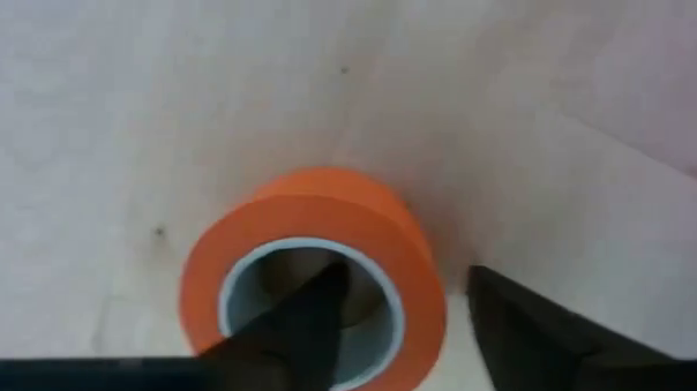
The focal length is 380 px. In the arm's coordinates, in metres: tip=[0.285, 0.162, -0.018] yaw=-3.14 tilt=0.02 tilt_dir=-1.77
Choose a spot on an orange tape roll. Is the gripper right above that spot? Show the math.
Orange tape roll: at (421, 306)
Spot straight below the gripper: (402, 276)
Gap right in the picture ≈ 0.001 m
Gap up in the picture ≈ 0.011 m (measured parallel to the ground, though from here the point appears below the landing spot)
Picture right, in the arm's axes = (cos(yaw), sin(yaw)) = (cos(-3.14), sin(-3.14)) = (-1.000, -0.002)
Picture up, in the arm's axes = (-sin(yaw), cos(yaw)) = (0.002, -1.000)
Move = gap right × picture right + gap up × picture up = 0.001 × (-1.000, -0.002) + 0.011 × (0.002, -1.000) = (-0.001, -0.011) m
Goal = tip + move = (0.285, 0.162) + (-0.001, -0.011) = (0.284, 0.151) m
Length of the move = √((-0.001)² + (-0.011)²) = 0.011 m
Lined up (within 0.02 m)? 0.011 < 0.02, so yes
